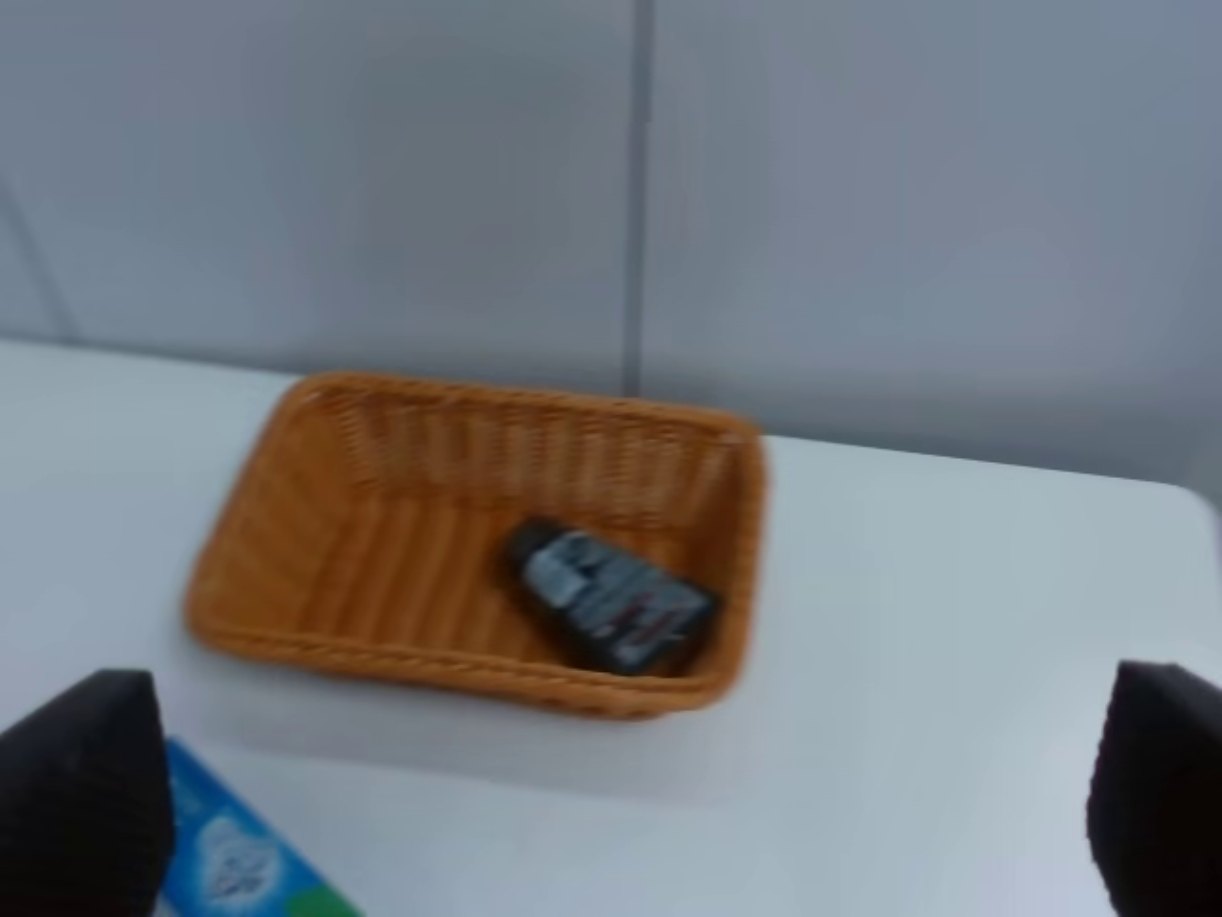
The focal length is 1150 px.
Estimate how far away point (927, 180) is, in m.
0.636
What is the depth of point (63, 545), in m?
0.729
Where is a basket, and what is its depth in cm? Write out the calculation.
Position in the image: (289, 554)
Endpoints: (225, 502), (756, 578)
Size in the image = √((756 − 225)² + (578 − 502)²) = 536 px
Actual size ≈ 29.2 cm
Distance = focal length × actual size ÷ size in the image = 1150 × 29.2 ÷ 536 = 62.6 cm
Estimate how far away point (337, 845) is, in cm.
60.8
